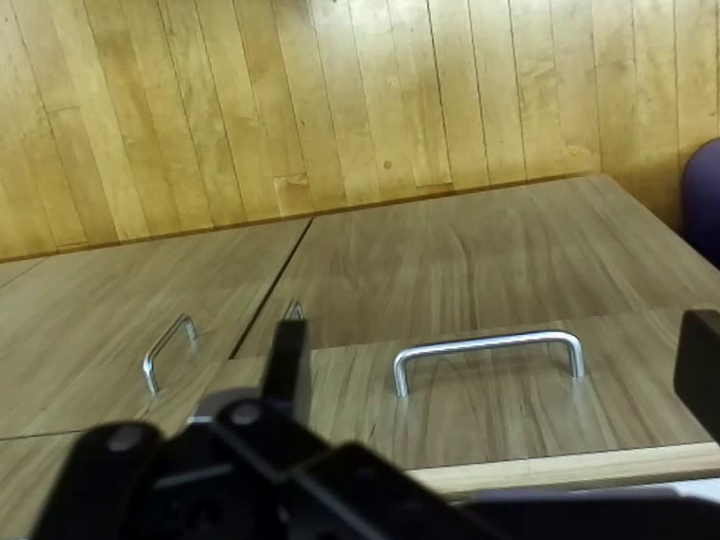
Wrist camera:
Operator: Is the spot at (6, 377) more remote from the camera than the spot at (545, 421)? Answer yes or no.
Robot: Yes.
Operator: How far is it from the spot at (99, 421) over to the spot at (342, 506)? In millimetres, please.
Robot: 506 millimeters.
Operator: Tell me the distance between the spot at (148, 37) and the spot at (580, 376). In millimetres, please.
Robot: 949 millimeters.
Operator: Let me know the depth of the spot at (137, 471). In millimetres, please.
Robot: 101 millimeters.
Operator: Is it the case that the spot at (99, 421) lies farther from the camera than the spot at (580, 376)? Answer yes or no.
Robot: Yes.
